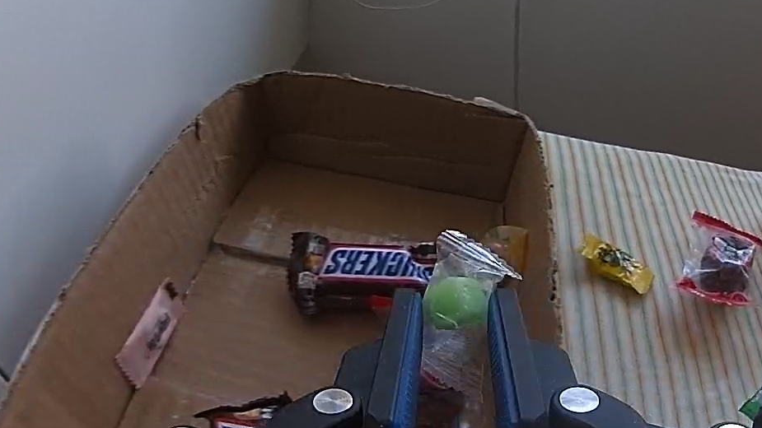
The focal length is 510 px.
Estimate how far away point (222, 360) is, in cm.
19.5
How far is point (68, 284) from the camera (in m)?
0.140
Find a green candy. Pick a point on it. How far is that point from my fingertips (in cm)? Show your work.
Where the fingertips would meet: pixel (454, 306), depth ≈ 13.1 cm
Green candy: pixel (453, 300), depth ≈ 12.7 cm
Ahead = object depth − fingertip depth = 12.7 − 13.1 = -0.4 cm
Right of the fingertips ≈ 0.0 cm
Down from the fingertips ≈ -0.2 cm
Total distance = √(ahead² + right² + down²) = √((-0.4)² + 0.0² + (-0.2)²) = 0.4 cm
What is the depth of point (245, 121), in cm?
27.2
